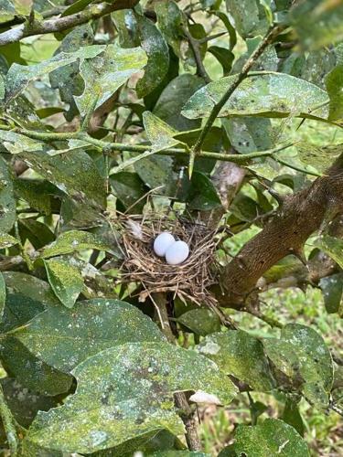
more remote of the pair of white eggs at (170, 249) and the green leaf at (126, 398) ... the pair of white eggs
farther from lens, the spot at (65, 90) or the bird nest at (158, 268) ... the bird nest at (158, 268)
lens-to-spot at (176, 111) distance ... 741 millimetres
